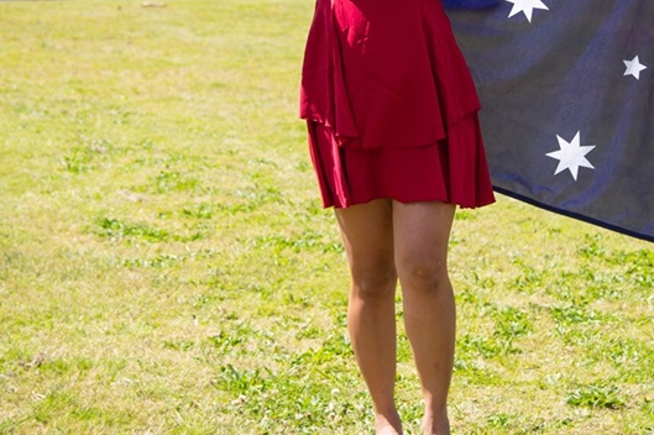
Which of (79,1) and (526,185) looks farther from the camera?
(79,1)

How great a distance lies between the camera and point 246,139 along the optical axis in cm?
964

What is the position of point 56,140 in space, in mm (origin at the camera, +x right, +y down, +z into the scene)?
(-2098, -604, 9459)

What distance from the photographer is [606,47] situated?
4.61 meters

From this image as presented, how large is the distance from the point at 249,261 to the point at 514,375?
77.4 inches

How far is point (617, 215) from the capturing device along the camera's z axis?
4702 millimetres

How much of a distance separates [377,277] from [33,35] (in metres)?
12.6

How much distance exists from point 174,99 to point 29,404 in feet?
23.3

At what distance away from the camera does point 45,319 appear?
18.1 feet

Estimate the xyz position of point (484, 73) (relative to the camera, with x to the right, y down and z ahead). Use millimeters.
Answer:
(609, -558, 4635)

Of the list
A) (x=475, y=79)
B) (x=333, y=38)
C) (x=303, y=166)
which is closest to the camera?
(x=333, y=38)

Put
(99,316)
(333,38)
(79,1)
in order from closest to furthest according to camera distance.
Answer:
1. (333,38)
2. (99,316)
3. (79,1)

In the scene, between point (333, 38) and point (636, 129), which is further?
point (636, 129)

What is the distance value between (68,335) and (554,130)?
2.26 m

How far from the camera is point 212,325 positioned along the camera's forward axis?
215 inches

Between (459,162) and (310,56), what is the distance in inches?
22.9

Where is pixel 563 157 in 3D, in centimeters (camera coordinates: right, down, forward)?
(92, -23, 464)

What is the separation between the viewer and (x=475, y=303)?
5.76m

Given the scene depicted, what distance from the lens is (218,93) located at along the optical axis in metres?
11.8

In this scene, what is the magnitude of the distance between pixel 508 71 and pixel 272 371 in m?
1.52

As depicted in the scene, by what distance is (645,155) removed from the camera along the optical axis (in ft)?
15.2

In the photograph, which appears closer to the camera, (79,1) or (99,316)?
(99,316)

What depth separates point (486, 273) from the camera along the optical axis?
6.24 m
